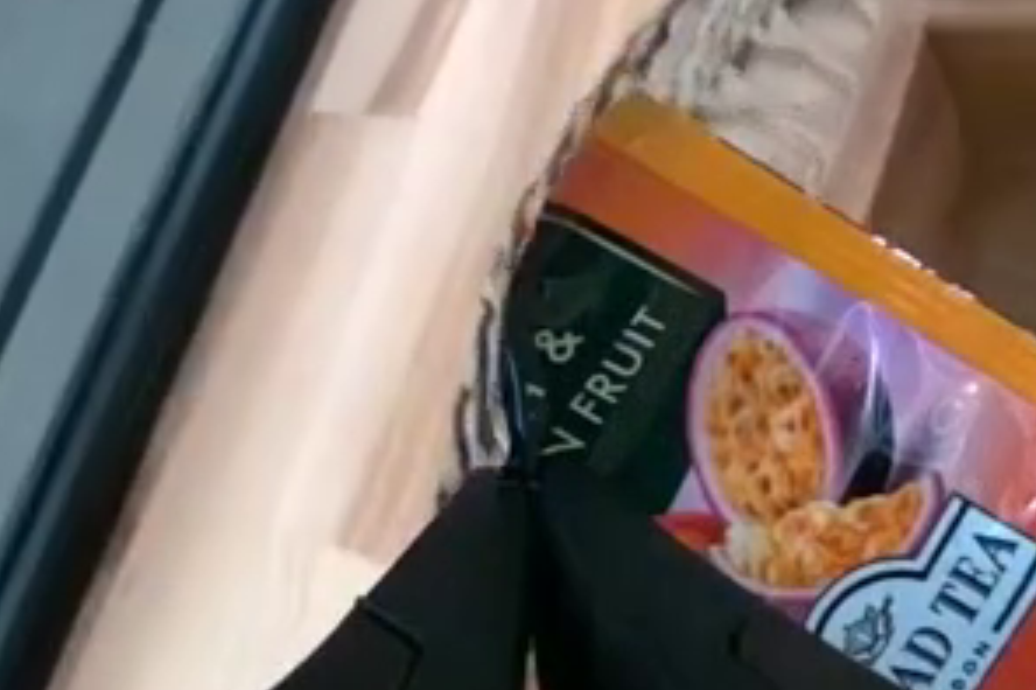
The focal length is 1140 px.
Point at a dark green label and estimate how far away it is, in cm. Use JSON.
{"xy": [614, 313], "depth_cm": 10.6}
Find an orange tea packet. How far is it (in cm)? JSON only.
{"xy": [894, 464], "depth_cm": 10.7}
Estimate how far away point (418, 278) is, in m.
0.285
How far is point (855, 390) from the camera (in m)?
0.107
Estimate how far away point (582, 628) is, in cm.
8.0
